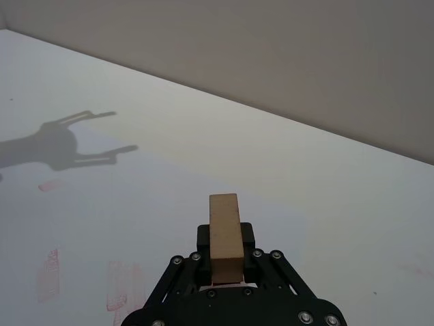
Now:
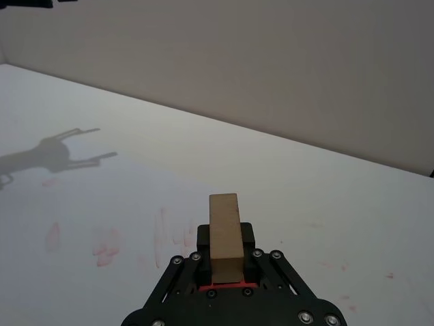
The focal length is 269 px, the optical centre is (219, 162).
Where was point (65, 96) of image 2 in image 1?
[73, 71]
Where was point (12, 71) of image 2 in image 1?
[12, 38]
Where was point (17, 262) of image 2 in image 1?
out of view
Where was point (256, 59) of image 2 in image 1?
[317, 31]
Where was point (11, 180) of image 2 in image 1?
[0, 179]
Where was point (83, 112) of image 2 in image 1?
[94, 91]
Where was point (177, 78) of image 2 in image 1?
[209, 53]
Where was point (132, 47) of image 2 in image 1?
[154, 12]
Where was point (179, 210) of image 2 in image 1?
hidden
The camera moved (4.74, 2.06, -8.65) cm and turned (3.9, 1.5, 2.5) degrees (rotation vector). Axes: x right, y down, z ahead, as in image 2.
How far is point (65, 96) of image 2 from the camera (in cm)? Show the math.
Same point in image 1: (73, 71)
Lens distortion: small
Without the rotation = (73, 71) rotated by (-3.9, -1.5, -2.5) degrees = (63, 96)
Shift in x = 63 − 65 = -2 px, too small to triangulate
Depth by eye ≈ 55.4 cm
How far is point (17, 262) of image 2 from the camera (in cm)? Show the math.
Same point in image 1: out of view, so can't triangulate
Depth by eye ≈ 24.4 cm
